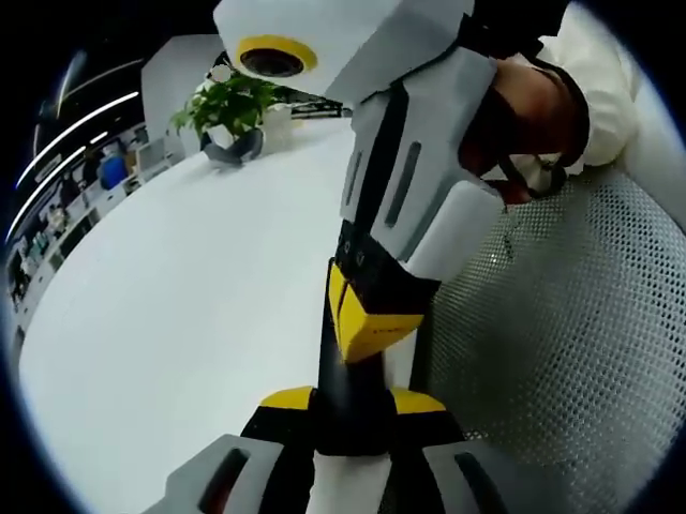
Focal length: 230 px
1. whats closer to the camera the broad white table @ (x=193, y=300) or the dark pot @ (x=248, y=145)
the broad white table
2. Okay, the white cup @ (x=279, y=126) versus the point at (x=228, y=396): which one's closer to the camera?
the point at (x=228, y=396)
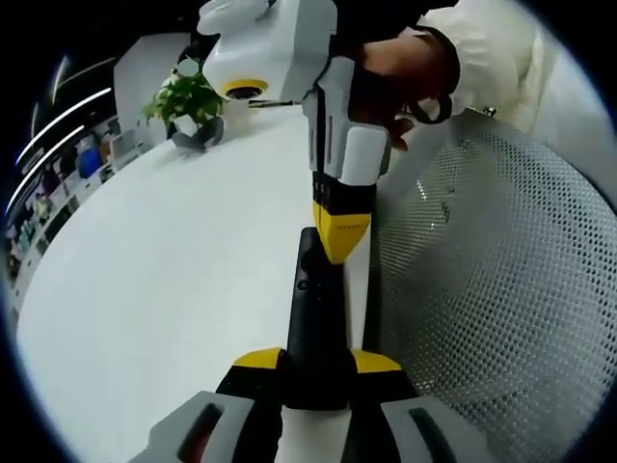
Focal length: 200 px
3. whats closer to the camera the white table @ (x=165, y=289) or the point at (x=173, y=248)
the white table @ (x=165, y=289)
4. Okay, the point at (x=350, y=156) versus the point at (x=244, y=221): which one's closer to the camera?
the point at (x=350, y=156)
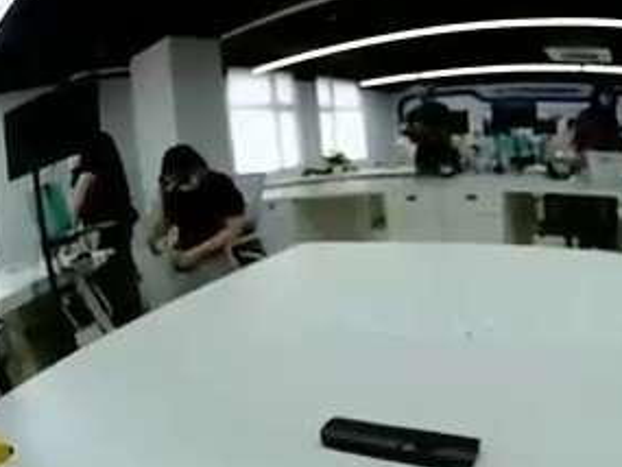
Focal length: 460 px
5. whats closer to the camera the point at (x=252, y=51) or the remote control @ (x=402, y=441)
the remote control @ (x=402, y=441)
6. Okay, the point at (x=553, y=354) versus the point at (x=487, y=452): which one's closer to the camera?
the point at (x=487, y=452)
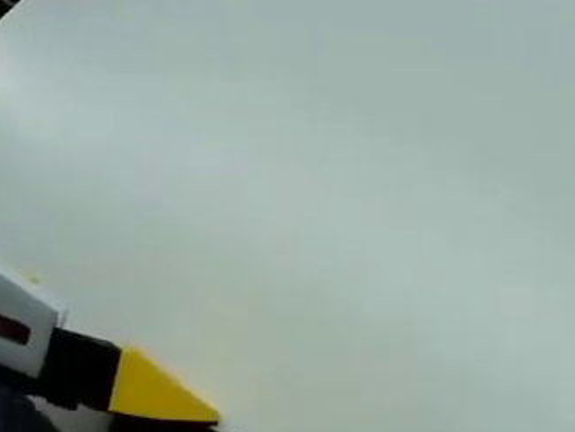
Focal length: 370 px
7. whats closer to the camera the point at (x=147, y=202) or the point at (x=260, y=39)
the point at (x=147, y=202)
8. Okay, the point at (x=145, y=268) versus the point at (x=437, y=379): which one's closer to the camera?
the point at (x=437, y=379)
